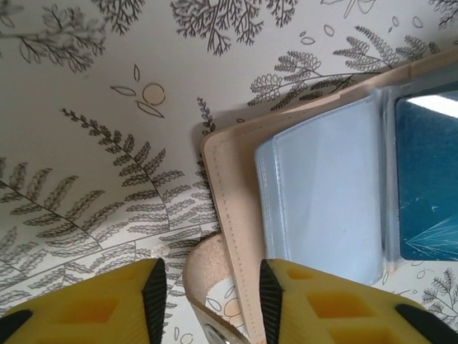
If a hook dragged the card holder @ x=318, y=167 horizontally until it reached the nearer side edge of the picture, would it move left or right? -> Right
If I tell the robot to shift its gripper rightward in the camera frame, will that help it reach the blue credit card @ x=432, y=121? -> Yes
